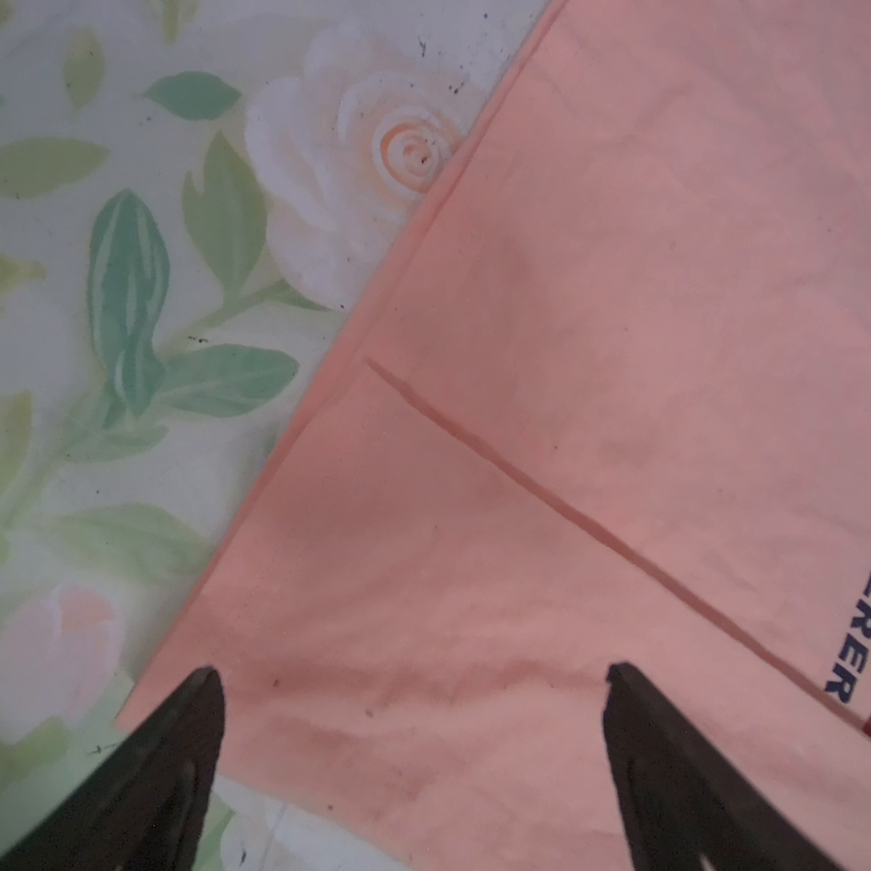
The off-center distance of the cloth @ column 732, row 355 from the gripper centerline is thirteen centimetres right.
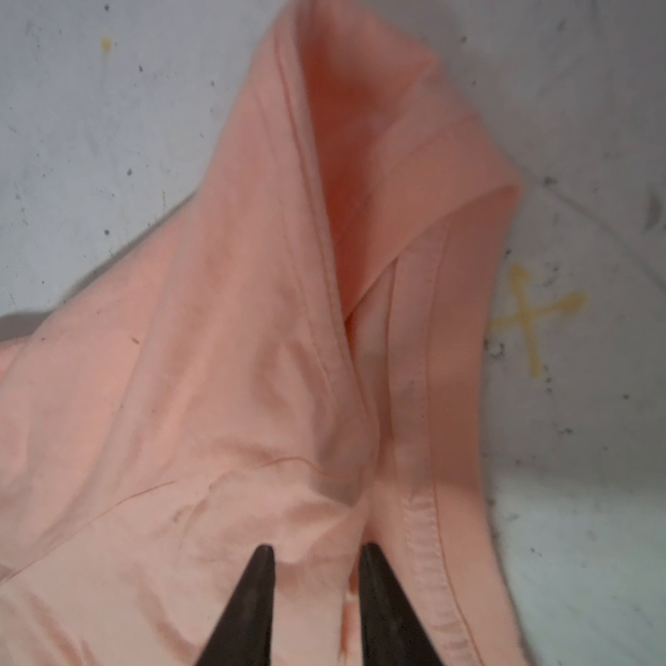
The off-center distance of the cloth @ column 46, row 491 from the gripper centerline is eleven centimetres left.
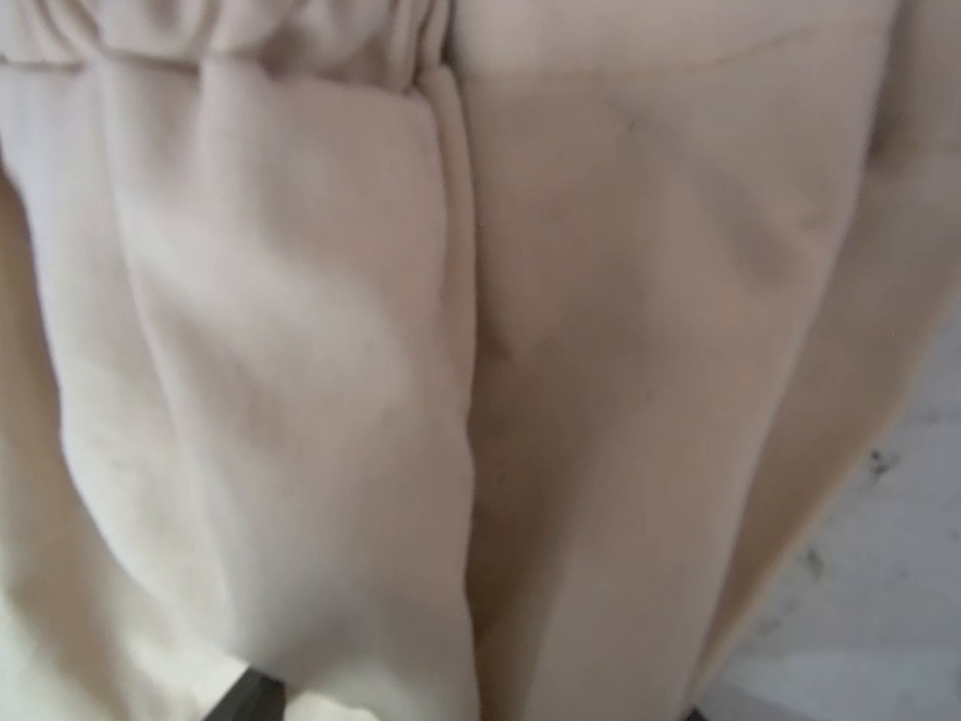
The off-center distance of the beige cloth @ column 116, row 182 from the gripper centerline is four centimetres left.
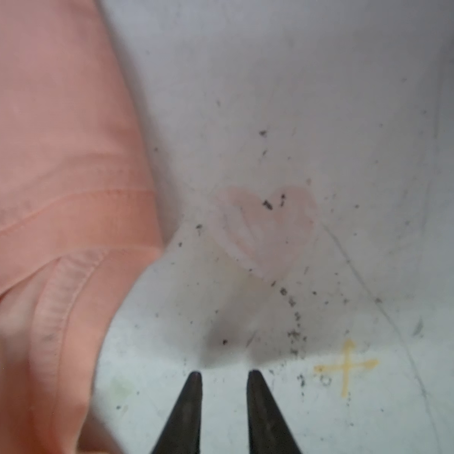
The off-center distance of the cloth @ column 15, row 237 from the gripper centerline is seven centimetres left.
